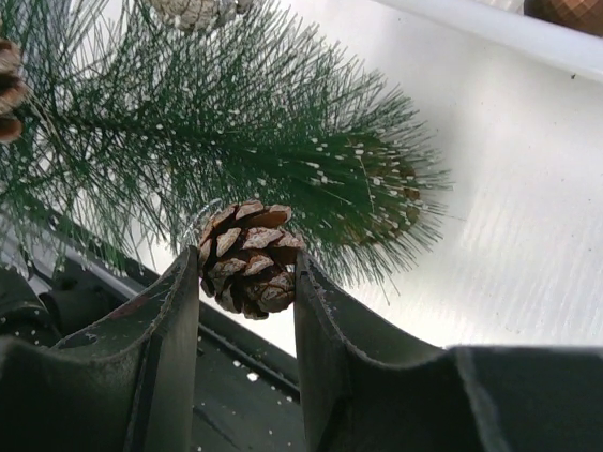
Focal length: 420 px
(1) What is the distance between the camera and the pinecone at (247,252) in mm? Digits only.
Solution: 138
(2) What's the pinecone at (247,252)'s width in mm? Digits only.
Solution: 29
